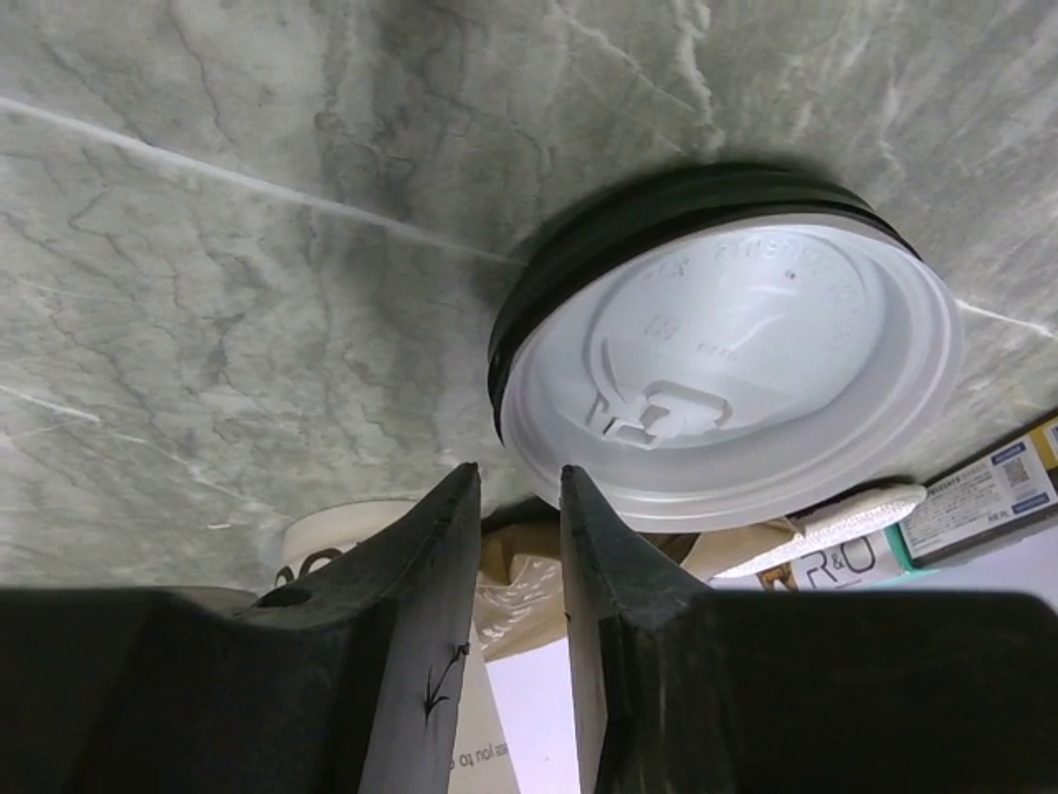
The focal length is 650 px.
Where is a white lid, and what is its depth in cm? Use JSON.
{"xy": [728, 381], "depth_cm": 15.1}
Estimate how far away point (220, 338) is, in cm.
13.3
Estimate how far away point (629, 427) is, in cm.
16.1
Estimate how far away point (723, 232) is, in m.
0.107
